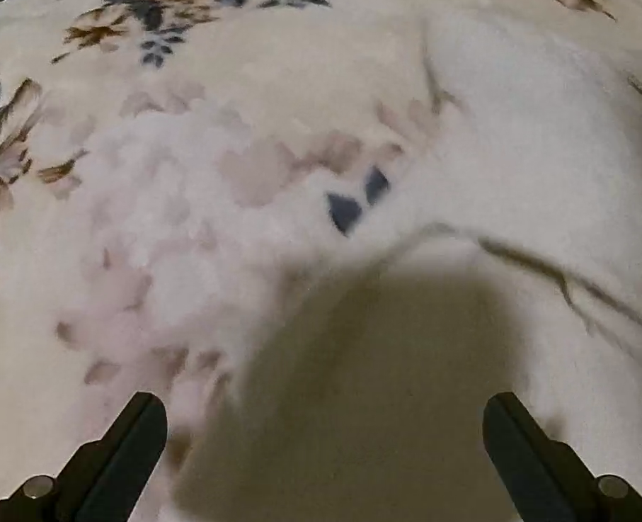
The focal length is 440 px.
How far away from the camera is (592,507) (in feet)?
0.20

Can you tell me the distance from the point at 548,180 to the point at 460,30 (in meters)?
0.14

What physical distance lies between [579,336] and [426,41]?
0.757 ft

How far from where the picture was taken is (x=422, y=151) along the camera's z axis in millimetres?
237

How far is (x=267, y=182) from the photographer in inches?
9.03

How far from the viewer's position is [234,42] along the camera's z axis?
0.940ft

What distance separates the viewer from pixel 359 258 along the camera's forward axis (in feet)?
0.67

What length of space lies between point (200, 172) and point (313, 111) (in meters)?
0.08

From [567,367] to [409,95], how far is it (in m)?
0.19

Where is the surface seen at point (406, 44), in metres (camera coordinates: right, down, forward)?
(0.063, -0.160, 0.289)

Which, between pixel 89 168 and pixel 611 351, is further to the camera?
pixel 89 168

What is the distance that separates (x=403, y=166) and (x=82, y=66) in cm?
25.9

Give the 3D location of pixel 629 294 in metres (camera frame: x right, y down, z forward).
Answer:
(0.173, 0.017, 0.199)

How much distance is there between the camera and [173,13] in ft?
0.99

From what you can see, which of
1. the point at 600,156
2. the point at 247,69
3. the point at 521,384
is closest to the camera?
the point at 521,384

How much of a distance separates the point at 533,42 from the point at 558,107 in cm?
7.3

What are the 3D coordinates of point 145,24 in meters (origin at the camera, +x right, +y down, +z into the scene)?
(-0.143, -0.194, 0.296)

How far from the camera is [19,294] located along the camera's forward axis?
0.663ft

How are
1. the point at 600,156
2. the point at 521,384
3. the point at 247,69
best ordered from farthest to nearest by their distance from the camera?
1. the point at 247,69
2. the point at 600,156
3. the point at 521,384

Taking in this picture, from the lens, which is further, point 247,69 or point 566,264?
point 247,69

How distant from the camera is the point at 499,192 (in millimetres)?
222

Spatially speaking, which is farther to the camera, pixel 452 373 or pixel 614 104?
pixel 614 104

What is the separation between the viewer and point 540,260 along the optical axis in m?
0.21
